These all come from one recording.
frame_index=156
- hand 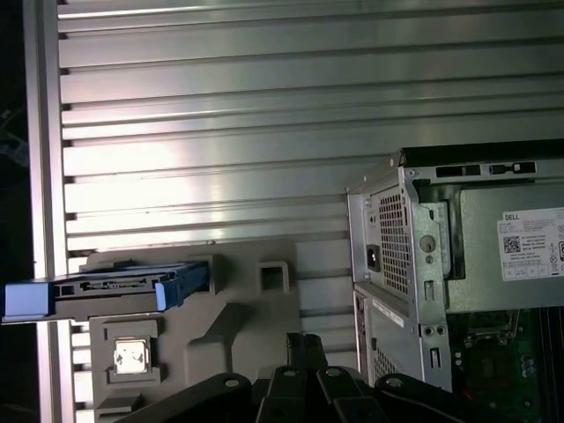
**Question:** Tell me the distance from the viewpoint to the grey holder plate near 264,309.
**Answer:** The camera is 36.2cm from the grey holder plate near 264,309.

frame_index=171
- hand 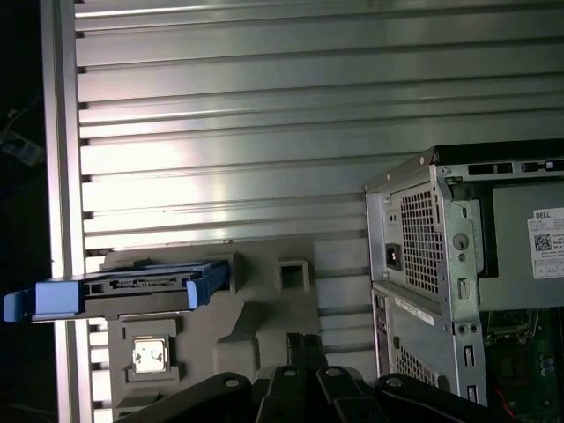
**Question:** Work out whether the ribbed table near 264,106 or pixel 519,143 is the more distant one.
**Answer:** The ribbed table near 264,106 is the farther one.

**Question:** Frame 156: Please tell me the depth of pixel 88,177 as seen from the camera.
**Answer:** The camera is 37.2cm from pixel 88,177.

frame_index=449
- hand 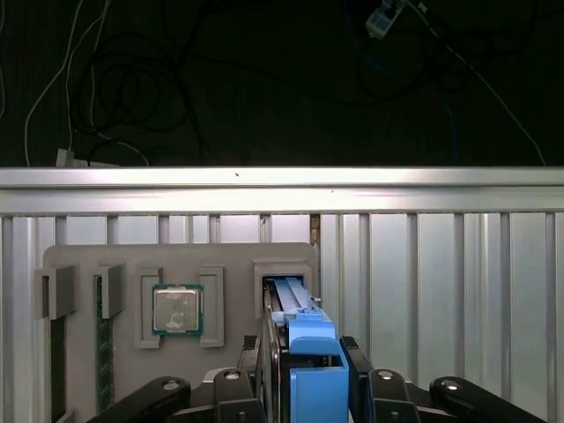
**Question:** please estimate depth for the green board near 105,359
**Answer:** 24.8cm, roughly.

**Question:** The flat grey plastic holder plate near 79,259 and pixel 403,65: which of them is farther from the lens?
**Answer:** Pixel 403,65 sits farther back.

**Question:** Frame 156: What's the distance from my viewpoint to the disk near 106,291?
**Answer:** Maybe 21.3cm.

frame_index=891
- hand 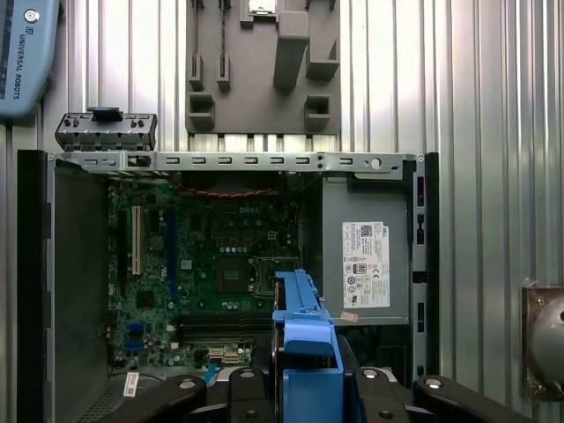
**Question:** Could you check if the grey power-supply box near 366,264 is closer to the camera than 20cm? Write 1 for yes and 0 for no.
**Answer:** 0

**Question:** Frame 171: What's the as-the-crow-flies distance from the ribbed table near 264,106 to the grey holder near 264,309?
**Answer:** ~21.6cm

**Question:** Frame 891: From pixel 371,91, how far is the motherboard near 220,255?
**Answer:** I'd say 30.4cm.

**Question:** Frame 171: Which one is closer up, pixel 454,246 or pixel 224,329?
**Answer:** Pixel 454,246 is closer to the camera.

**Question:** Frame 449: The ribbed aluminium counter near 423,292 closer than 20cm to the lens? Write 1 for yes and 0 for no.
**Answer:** 0

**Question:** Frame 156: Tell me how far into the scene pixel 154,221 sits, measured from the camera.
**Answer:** I'd estimate 37.1cm.

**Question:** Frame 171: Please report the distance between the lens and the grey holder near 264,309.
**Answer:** It's roughly 36.1cm from the lens.

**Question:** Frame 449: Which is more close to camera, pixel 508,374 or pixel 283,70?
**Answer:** Pixel 508,374 is closest.

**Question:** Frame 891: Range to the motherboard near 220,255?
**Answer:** Close to 44.8cm.

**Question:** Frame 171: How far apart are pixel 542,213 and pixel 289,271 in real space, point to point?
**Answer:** Estimated: 21.1cm.

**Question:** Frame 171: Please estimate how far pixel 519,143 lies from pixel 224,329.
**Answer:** My estimate is 29.9cm.

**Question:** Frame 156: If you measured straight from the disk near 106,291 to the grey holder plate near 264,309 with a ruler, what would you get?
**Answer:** approx 18.1cm

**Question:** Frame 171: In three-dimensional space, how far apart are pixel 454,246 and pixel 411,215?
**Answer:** Roughly 8.9cm in a straight line.

